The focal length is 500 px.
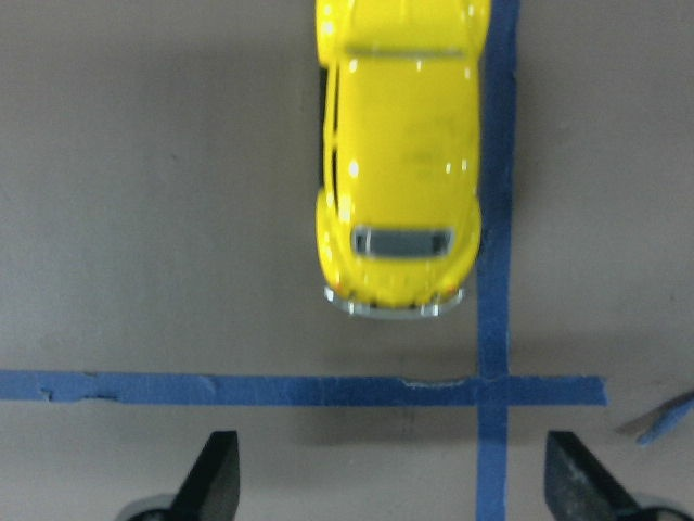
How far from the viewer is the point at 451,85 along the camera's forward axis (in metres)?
0.132

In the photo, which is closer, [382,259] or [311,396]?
[382,259]

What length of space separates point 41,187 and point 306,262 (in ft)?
0.302

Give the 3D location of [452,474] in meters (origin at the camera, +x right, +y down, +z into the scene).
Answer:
(0.036, 0.076, 0.177)

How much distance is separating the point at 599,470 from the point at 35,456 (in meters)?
0.181

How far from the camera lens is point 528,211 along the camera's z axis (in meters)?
0.167

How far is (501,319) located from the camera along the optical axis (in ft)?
0.560

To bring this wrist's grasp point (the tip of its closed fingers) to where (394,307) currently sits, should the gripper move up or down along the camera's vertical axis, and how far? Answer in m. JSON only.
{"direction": "up", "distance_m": 0.045}

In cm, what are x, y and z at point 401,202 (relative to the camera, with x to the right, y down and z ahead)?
(1.3, -1.5, 13.4)

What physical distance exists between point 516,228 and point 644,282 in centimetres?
4.8

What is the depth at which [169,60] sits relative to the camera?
163 mm

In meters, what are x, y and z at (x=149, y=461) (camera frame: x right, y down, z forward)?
(-0.071, 0.071, 0.177)

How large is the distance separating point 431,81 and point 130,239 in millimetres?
110

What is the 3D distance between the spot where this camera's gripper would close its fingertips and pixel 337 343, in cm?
3.6

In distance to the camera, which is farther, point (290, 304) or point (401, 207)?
point (290, 304)

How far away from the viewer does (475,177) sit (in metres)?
0.139

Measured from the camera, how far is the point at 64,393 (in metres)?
0.174

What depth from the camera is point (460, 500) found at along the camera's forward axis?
0.583 ft

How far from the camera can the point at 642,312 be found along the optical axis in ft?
0.561

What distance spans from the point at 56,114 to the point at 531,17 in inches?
6.21

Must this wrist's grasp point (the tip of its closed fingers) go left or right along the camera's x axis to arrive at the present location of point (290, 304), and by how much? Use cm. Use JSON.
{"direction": "left", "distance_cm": 3.3}

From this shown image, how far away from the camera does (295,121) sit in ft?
0.545

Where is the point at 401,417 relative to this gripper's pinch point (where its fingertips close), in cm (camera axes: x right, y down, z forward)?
(0.6, -0.4, 1.4)

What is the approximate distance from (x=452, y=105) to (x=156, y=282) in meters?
0.112

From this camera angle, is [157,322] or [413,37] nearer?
[413,37]
